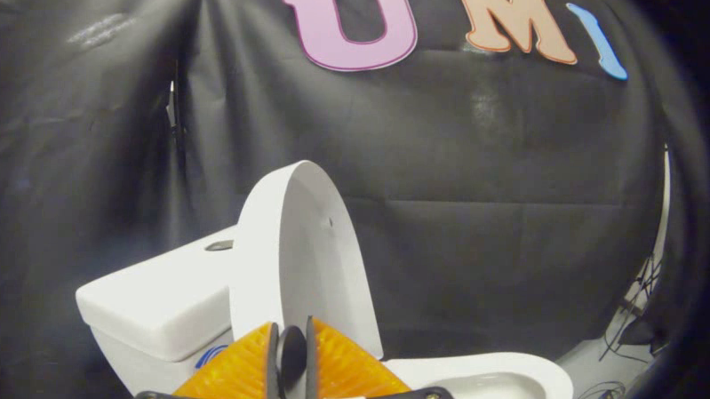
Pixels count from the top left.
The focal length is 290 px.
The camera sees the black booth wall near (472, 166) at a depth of 0.60 m.
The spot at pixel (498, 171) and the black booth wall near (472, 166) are 0.07 m apart.
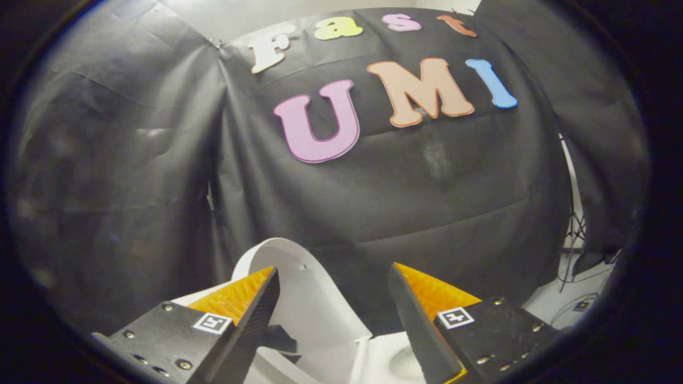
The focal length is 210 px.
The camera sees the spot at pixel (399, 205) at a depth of 0.66 m.
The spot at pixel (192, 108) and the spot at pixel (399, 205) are 0.89 m apart.
